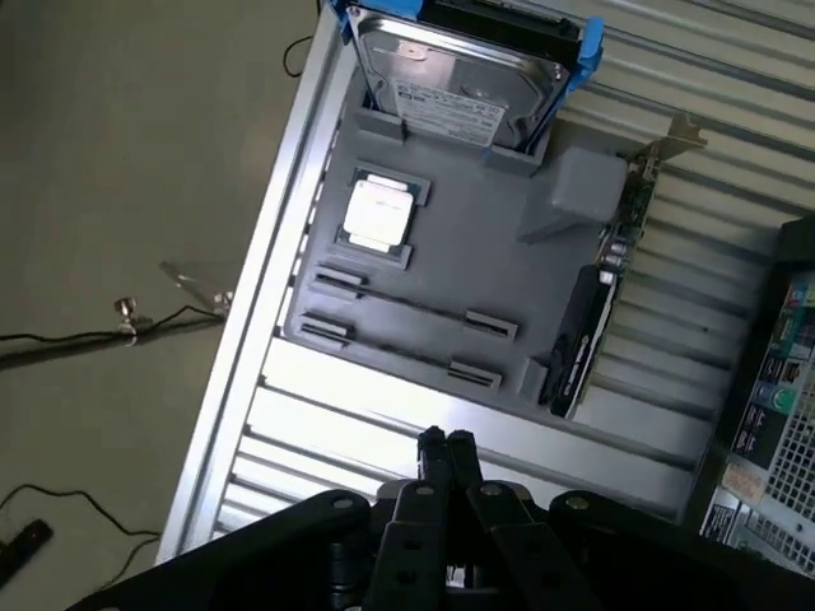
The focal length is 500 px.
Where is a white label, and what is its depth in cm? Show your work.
Pixel: (437, 111)
Opposite edges: (396, 100), (498, 128)
Apparent span = sqrt((498 - 396)^2 + (128 - 100)^2) = 106 px
Real span ≈ 6.2 cm
Depth = focal length * real span / apparent span = 500 * 6.2 / 106 = 29.2 cm
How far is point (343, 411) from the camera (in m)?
0.38
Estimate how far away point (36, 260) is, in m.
1.27
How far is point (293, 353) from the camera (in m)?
0.37
